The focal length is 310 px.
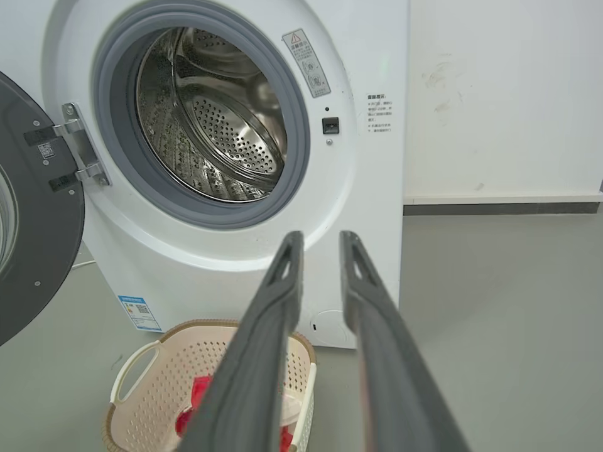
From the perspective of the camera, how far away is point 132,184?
55.3 centimetres

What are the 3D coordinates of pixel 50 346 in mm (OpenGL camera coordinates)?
(-661, -317, -822)

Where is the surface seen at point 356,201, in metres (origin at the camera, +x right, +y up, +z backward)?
(0.080, 0.036, -0.456)

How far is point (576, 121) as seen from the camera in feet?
2.736

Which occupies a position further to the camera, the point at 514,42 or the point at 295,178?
the point at 514,42

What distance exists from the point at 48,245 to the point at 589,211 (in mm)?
1430

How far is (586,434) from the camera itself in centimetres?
46.9

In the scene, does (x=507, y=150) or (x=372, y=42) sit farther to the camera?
(x=507, y=150)

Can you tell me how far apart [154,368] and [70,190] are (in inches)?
13.11

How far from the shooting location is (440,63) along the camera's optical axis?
84.2cm

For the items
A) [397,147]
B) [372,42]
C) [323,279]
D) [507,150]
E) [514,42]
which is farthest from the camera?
[507,150]

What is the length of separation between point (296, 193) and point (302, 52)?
0.198 metres

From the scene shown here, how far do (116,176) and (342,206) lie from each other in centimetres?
39.8

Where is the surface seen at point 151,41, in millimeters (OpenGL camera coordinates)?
(-215, 264, -443)

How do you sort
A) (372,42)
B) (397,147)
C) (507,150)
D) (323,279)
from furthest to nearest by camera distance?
(507,150), (323,279), (397,147), (372,42)

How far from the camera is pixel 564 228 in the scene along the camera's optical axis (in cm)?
92.1

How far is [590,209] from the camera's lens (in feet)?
3.124

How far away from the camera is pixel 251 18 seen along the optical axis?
0.375 meters

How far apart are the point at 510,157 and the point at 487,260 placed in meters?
0.342

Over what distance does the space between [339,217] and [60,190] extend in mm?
443

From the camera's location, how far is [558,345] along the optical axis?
0.608 m

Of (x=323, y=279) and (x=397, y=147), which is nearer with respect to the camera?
(x=397, y=147)

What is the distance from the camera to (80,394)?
2.242 ft
